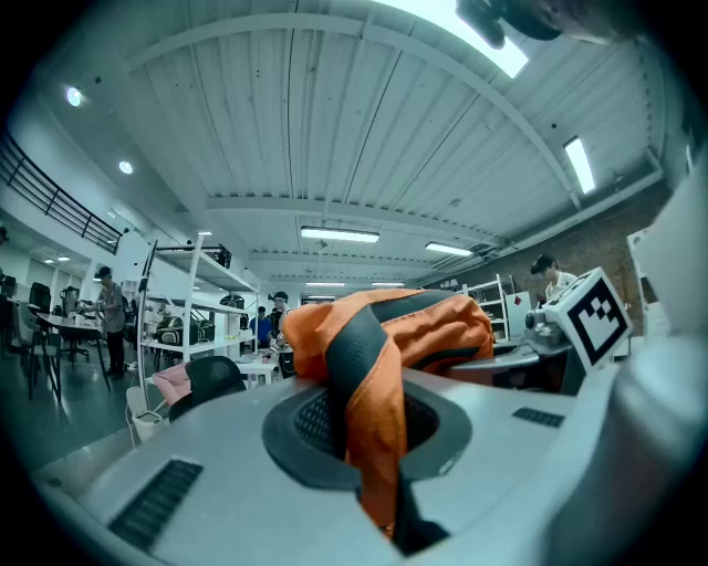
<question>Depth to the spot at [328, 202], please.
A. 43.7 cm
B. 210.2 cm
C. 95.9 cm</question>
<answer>B</answer>
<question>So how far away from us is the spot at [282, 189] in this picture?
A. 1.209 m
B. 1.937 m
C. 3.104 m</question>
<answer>B</answer>
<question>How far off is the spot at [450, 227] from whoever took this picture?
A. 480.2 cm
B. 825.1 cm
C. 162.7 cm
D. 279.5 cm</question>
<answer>D</answer>
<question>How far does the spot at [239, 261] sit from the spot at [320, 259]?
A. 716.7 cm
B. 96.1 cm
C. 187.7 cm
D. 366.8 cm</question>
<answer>C</answer>
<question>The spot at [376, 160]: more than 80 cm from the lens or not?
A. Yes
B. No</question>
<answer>A</answer>
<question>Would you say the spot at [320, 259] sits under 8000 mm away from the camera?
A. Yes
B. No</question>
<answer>A</answer>
